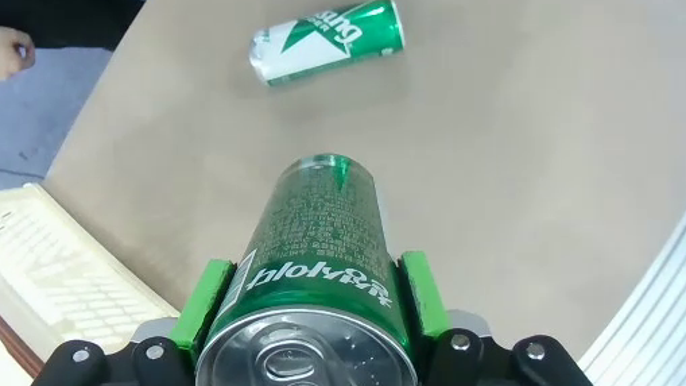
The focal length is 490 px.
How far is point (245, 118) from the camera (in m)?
0.48
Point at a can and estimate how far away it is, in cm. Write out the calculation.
Location: (359, 31)
Edge pixels: (251, 60), (400, 21)
Size in pixels = √((400 - 251)² + (60 - 21)²) = 154 px
True size ≈ 13.3 cm
Depth = focal length × true size / size in pixels = 490 × 13.3 / 154 = 42.3 cm
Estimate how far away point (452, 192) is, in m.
0.43
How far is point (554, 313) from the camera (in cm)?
40.9
